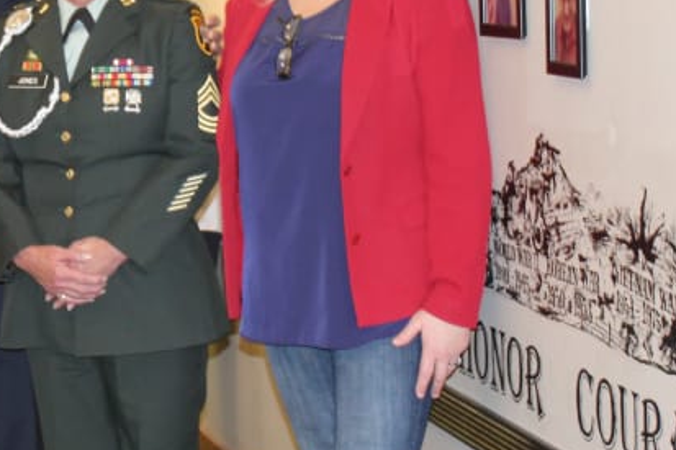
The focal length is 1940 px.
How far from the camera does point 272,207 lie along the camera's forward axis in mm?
3034

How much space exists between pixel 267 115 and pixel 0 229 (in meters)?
0.54

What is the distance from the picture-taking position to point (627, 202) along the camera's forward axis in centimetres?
272

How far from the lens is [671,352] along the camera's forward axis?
262cm

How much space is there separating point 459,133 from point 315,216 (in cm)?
26

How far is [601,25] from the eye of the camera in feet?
9.08

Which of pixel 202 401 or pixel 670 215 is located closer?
pixel 670 215

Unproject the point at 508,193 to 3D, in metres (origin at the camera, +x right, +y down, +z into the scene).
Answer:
(0.27, -0.05, 3.18)

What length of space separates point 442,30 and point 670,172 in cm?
47

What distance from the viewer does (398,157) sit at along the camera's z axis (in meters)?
2.94

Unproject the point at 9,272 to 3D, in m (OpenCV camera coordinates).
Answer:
(-0.56, 0.08, 3.27)

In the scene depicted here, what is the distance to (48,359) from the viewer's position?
3279 mm

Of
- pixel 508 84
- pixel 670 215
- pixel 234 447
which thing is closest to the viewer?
pixel 670 215

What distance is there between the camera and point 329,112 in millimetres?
2954

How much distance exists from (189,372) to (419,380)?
0.48 metres

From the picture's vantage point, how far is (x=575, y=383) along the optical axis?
2.96 metres

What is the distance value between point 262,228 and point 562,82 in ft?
1.70

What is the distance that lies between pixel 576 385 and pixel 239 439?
2.28 meters

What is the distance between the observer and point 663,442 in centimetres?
267

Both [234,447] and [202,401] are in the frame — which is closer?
[202,401]

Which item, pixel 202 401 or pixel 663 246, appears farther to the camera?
pixel 202 401

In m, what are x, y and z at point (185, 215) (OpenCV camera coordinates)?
(-0.25, -0.02, 3.18)

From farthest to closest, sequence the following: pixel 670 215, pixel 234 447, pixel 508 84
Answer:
pixel 234 447, pixel 508 84, pixel 670 215
